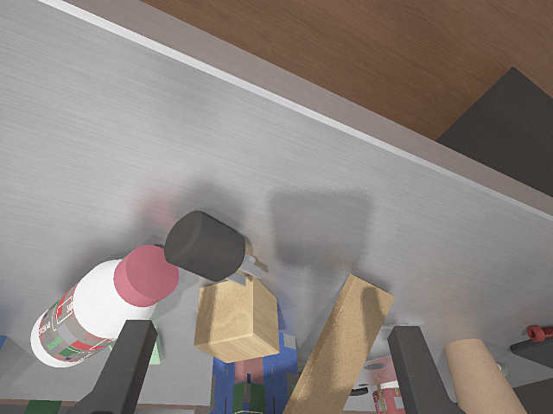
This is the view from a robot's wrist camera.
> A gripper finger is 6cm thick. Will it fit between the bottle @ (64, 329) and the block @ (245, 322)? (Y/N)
N
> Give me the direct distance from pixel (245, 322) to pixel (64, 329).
10cm
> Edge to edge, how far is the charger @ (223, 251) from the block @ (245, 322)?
2cm
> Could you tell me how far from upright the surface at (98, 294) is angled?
28°
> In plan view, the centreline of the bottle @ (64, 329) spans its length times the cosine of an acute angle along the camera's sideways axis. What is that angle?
44°
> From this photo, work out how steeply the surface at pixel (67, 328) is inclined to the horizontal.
43°
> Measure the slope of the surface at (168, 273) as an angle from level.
90°
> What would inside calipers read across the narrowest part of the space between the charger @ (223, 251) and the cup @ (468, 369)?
28cm
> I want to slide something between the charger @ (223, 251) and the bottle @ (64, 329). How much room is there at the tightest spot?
1cm
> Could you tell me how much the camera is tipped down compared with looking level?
42°
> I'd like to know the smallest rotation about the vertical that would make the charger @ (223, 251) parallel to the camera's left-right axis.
48°
